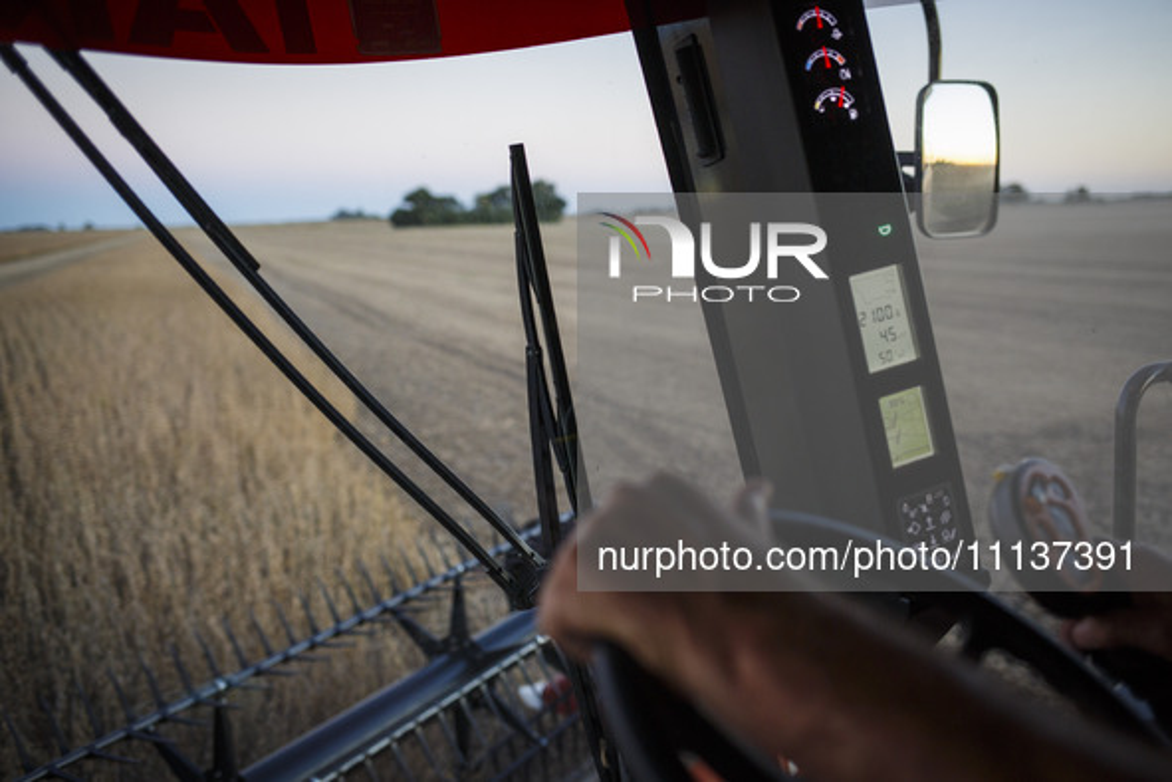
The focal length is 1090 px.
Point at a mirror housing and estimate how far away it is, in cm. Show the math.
Pixel: (956, 159)
Opposite edges: (956, 237), (958, 82)
Apparent size = sqrt((958 - 956)^2 + (237 - 82)^2) = 155 px
Actual size: about 39.0 cm
Depth = focal length * actual size / apparent size = 1090 * 39.0 / 155 = 274.3 cm
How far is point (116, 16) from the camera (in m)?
1.998
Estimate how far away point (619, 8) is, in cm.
259.9
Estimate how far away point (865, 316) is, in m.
2.778
